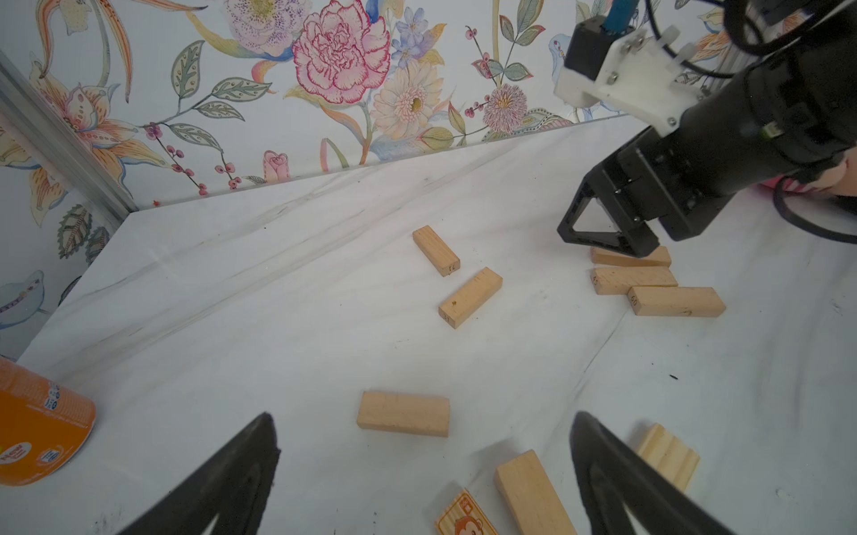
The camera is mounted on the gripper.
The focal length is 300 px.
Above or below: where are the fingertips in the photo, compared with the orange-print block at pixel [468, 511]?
above

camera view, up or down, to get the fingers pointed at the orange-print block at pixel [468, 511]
down

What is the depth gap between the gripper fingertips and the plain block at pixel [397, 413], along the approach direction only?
~10.6 centimeters

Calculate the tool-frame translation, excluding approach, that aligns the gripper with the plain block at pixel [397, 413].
2.0 centimeters to the left and 12.8 centimeters down

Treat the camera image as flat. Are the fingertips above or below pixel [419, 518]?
above

